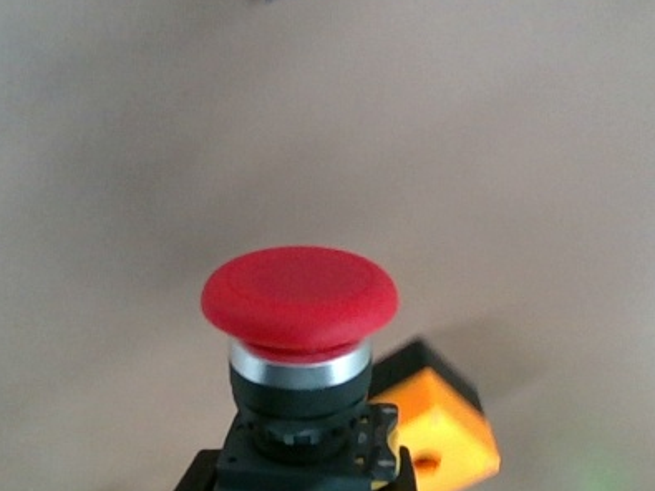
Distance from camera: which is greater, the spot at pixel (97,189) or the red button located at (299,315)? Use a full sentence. Of the spot at pixel (97,189) and the red button located at (299,315), the one with the larger depth is the spot at pixel (97,189).
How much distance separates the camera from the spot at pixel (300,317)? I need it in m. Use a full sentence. The estimated depth of the spot at pixel (300,317) from the camera is 0.123m.
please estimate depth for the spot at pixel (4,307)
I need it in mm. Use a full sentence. The spot at pixel (4,307) lies at roughly 396mm from the camera.
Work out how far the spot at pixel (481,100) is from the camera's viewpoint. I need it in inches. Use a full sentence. The spot at pixel (481,100) lies at roughly 13.1in from the camera.
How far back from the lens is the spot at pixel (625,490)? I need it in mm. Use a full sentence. In camera coordinates, the spot at pixel (625,490) has a depth of 560mm.
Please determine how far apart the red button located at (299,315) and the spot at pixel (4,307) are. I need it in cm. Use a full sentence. Measured in 3D, the distance from the red button located at (299,315) to the spot at pixel (4,307) is 33.4cm.
